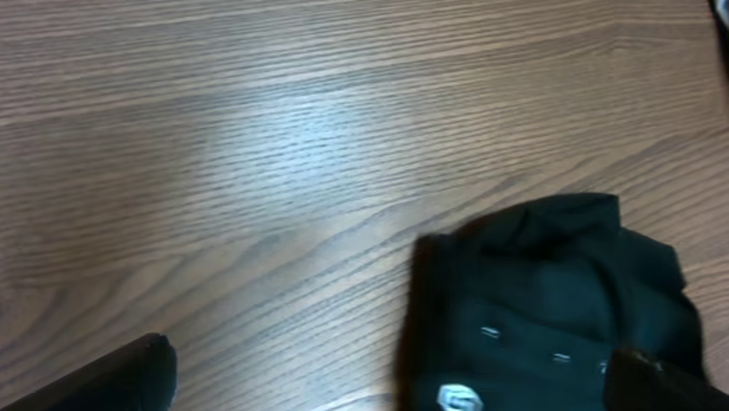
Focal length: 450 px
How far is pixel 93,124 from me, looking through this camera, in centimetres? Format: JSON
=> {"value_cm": 25.7}
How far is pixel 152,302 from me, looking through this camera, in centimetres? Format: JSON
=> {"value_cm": 27.1}
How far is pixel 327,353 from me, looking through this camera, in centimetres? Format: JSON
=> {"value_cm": 30.3}
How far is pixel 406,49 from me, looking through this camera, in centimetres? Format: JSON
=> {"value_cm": 30.4}
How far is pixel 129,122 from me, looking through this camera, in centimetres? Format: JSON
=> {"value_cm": 26.2}
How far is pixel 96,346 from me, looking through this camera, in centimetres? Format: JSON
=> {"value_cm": 26.5}
